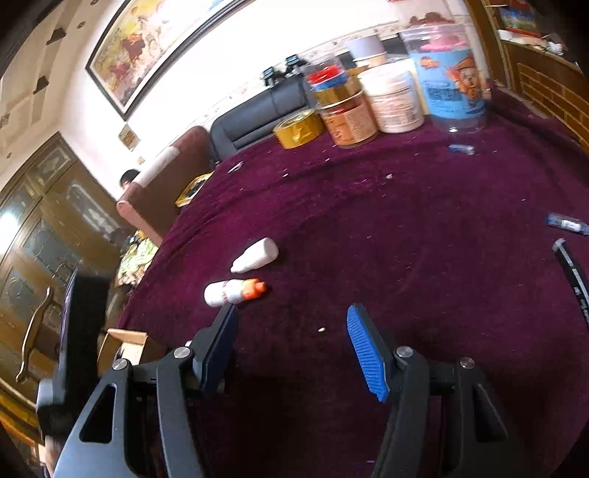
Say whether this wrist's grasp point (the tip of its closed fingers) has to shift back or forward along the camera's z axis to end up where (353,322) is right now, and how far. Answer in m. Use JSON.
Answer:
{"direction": "back", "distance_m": 0.023}

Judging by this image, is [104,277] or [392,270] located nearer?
[104,277]

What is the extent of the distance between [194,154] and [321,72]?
61.69 inches

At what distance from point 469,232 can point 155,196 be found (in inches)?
60.59

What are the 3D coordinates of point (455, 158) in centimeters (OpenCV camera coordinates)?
(19.7, -10.8, 20.8)

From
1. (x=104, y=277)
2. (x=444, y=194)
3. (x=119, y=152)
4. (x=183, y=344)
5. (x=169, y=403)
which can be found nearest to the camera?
(x=169, y=403)

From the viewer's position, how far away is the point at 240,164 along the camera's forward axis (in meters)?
0.572

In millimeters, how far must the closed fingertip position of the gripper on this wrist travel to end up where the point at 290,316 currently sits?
76

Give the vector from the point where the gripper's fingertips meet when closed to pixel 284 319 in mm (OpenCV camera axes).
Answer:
(-10, 30, 72)

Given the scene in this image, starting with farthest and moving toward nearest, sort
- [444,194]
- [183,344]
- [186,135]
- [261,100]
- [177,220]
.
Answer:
1. [186,135]
2. [261,100]
3. [177,220]
4. [183,344]
5. [444,194]

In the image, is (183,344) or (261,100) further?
(261,100)

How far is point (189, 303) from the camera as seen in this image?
0.292m

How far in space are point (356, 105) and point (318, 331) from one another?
31.5 cm

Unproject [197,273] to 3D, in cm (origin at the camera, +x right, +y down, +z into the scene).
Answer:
(-15.1, 4.2, 33.2)

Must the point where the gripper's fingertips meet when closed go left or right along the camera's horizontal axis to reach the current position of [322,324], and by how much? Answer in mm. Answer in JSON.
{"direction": "right", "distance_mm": 23}

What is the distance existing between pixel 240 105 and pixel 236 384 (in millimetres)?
1697

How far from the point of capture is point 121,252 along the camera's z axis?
8.375 ft

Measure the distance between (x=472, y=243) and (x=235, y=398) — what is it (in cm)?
24.5

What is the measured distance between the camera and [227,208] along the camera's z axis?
42.6 cm

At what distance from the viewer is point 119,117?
5.115 ft

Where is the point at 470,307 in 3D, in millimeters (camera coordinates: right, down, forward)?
(126, 43, 121)

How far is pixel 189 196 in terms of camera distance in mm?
1379

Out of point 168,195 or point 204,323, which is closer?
point 204,323

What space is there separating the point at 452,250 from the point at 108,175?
3.554 metres

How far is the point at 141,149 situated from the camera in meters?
1.892

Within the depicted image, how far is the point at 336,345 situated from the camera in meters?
0.161

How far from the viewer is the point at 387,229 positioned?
8.06 inches
